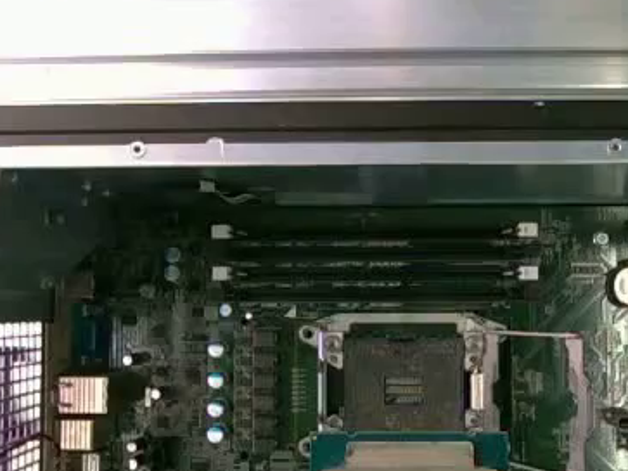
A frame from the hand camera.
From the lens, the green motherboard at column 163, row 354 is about 348 millimetres away.
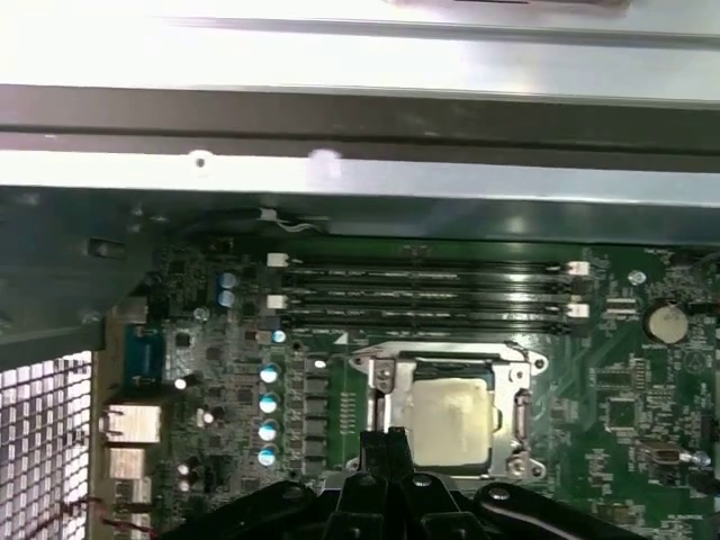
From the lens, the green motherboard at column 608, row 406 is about 232 millimetres away.
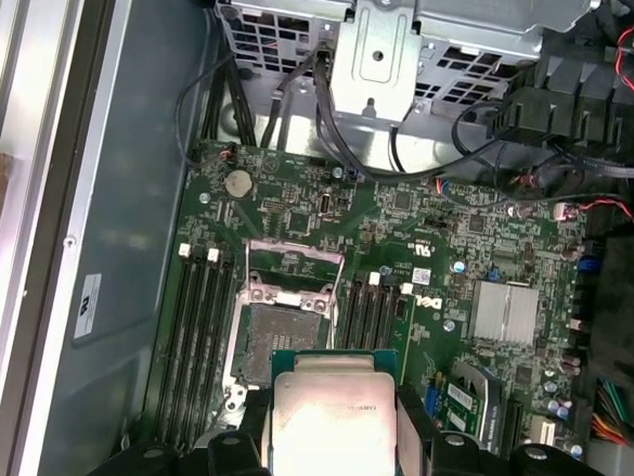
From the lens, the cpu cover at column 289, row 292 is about 310 millimetres away.
